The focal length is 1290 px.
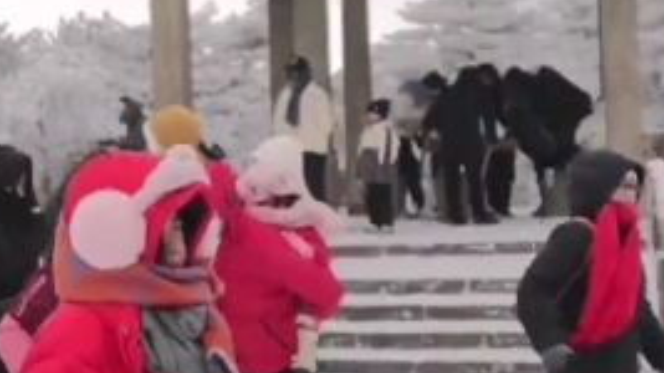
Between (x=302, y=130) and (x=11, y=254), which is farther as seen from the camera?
(x=302, y=130)

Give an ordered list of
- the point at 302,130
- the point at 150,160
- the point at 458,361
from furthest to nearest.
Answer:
the point at 302,130, the point at 458,361, the point at 150,160

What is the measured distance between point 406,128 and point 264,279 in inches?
353

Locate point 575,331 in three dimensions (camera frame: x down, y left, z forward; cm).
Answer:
(52, -86, 475)

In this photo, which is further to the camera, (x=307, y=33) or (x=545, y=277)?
(x=307, y=33)

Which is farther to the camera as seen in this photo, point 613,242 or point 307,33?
point 307,33

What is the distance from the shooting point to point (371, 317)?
9.49m

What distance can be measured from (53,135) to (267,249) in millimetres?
20234

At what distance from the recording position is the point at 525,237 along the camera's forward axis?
10.5 meters

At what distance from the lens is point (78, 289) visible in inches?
97.1

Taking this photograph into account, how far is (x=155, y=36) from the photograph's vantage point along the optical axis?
39.8ft

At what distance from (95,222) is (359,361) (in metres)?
6.59

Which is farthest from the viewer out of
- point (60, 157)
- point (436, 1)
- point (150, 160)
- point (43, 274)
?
point (436, 1)

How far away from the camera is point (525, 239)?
406 inches

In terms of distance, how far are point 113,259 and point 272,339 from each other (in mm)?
2134

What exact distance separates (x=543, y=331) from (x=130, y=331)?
2.43 meters

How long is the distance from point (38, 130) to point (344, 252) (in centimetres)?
1491

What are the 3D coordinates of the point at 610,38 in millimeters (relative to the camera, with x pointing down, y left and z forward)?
(-1322, -2461, 12004)

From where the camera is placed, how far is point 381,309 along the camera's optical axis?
9470mm

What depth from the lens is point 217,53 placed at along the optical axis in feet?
109

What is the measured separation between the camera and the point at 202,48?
33.6 metres

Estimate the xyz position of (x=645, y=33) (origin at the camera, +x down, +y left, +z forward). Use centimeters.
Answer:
(-333, -675, 2935)

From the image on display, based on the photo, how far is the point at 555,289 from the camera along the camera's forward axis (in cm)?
469
